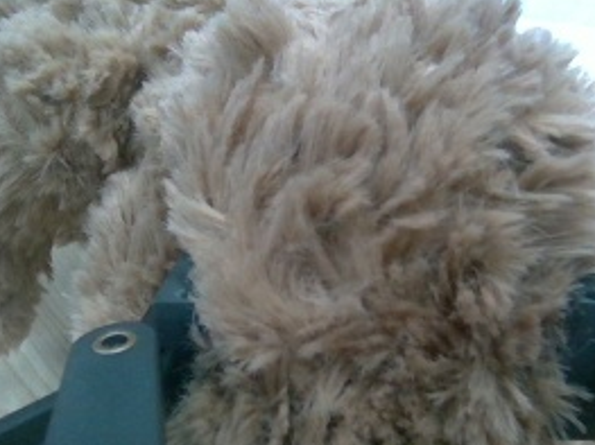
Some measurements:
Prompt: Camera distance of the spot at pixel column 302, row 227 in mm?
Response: 72 millimeters

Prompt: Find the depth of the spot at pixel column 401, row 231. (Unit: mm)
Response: 71 millimeters

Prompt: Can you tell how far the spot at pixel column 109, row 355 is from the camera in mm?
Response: 68 millimeters

